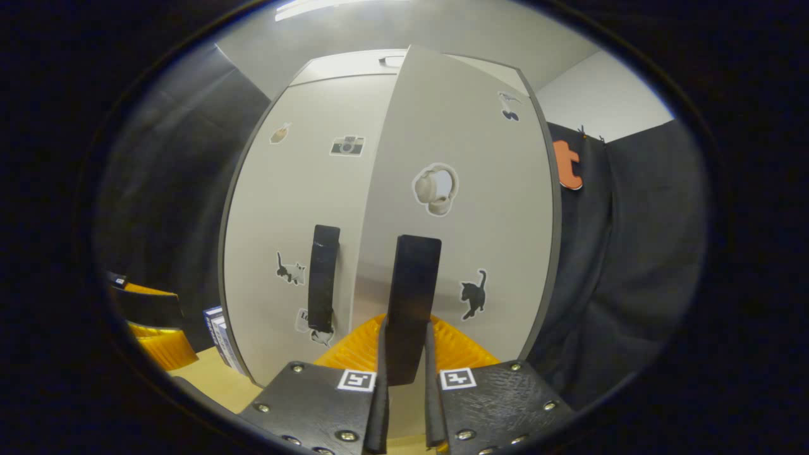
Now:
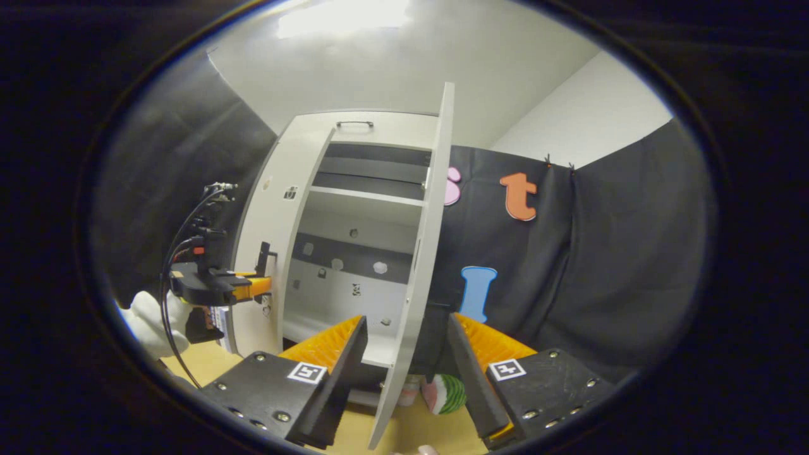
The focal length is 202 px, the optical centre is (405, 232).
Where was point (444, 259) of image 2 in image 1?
hidden
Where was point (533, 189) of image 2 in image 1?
[576, 158]
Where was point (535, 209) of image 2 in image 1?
[580, 178]
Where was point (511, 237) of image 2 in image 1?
[562, 206]
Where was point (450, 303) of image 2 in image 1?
hidden
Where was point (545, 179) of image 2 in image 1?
[584, 150]
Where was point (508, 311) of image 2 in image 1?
[563, 286]
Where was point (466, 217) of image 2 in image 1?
hidden
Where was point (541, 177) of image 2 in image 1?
[581, 148]
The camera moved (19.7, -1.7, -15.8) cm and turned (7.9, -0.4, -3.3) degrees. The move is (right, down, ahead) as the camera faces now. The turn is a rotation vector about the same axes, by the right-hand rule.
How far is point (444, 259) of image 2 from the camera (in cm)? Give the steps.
In image 1: hidden, so can't triangulate
Estimated depth ~ 83.7 cm
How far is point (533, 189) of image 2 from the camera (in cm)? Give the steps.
In image 1: (576, 158)
Lens distortion: too large to triangulate
Estimated depth ~ 82.4 cm
